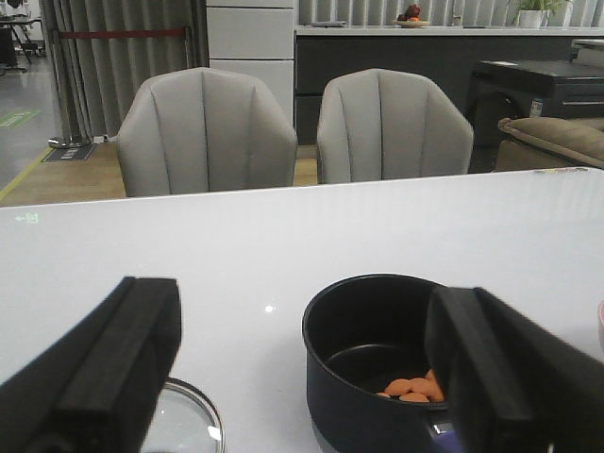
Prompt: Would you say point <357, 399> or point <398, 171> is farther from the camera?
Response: point <398, 171>

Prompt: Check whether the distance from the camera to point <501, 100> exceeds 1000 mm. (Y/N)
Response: Y

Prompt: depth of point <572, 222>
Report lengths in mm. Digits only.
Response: 802

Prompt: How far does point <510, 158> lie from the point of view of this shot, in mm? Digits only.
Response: 1832

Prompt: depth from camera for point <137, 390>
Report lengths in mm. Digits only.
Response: 82

